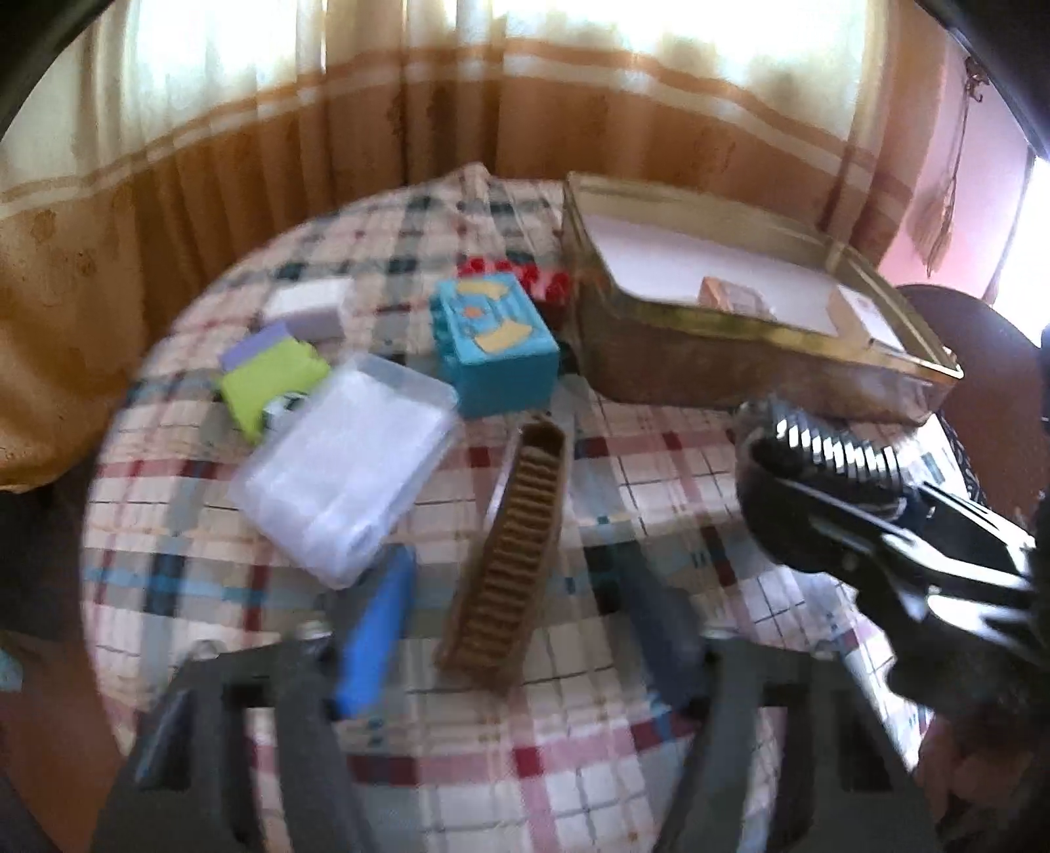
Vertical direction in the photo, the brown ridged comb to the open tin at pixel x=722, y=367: up.
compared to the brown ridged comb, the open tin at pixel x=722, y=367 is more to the right in this shot.
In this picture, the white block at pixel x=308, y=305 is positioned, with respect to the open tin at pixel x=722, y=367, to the left.
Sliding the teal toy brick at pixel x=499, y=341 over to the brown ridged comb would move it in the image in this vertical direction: down.
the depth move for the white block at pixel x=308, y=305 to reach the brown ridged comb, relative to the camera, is closer
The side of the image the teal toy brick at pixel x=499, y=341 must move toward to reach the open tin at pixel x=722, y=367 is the right.
